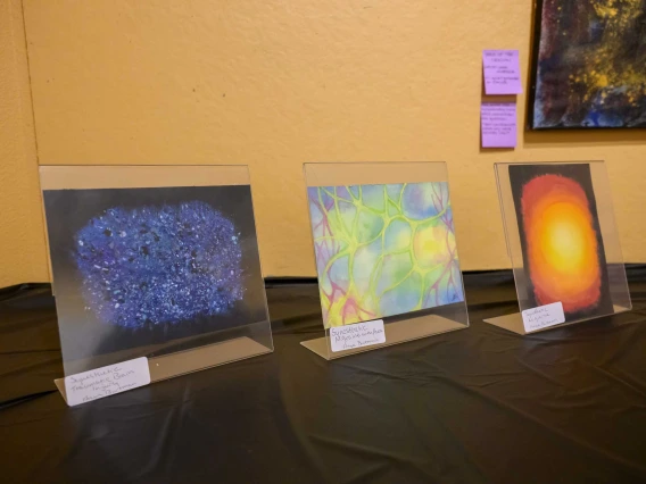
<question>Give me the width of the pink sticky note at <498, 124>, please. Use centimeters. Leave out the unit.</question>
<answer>8</answer>
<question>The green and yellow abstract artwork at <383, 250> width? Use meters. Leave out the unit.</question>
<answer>0.19</answer>
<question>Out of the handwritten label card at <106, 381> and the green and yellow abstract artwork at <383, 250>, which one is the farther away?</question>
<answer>green and yellow abstract artwork</answer>
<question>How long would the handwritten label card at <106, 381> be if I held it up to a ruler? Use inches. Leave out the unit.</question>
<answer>4</answer>
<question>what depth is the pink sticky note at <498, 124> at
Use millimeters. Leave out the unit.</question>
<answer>1058</answer>
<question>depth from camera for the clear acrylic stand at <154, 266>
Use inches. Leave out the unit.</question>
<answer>29</answer>
